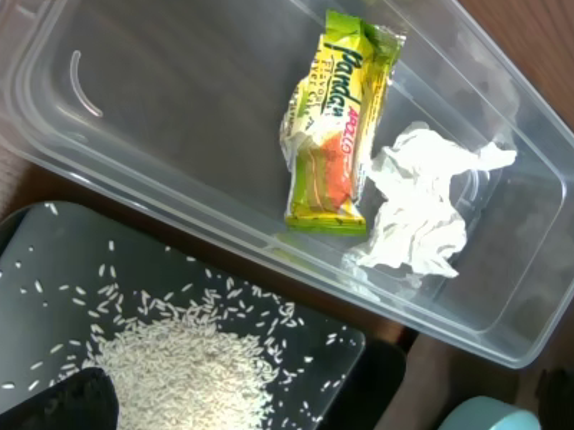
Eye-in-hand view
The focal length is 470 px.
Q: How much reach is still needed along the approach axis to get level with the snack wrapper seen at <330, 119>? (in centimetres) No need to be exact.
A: 18
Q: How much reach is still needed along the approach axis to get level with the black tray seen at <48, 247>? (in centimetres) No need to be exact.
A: 14
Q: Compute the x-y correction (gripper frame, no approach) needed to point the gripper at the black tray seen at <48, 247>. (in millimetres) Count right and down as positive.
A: -141, 42
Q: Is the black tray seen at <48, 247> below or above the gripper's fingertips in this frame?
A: above
